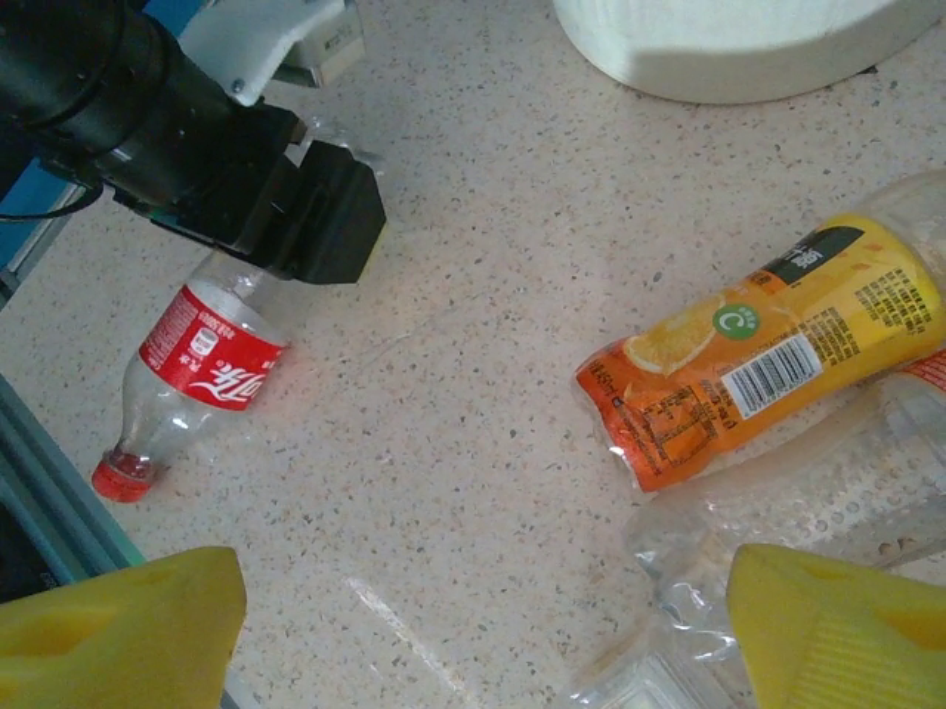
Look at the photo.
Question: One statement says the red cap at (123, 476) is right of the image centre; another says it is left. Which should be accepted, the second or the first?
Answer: the second

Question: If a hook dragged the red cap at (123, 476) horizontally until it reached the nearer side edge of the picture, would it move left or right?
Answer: left

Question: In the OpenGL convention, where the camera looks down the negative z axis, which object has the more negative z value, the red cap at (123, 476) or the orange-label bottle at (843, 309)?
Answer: the red cap

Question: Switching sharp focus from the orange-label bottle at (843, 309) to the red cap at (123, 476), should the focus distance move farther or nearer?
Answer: farther

